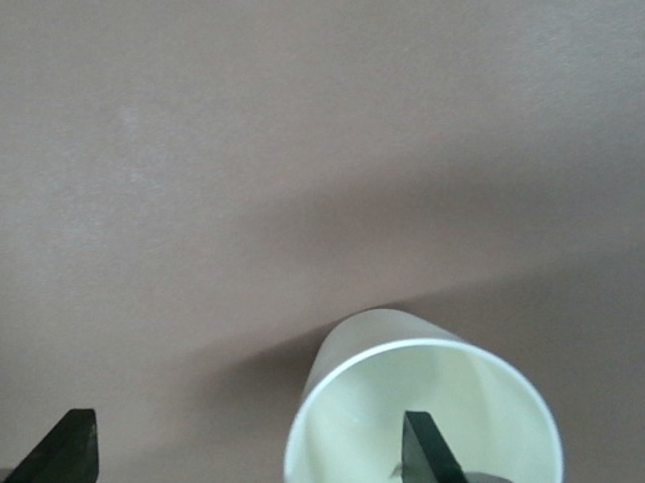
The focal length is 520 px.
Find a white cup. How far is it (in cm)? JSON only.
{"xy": [387, 364], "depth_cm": 22.4}
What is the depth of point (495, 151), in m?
0.215
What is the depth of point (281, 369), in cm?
22.8
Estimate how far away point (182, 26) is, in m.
0.215
